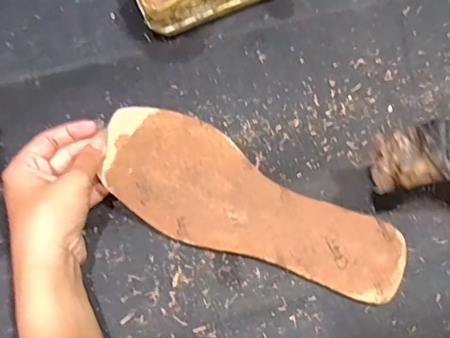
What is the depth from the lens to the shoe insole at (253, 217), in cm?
36.2
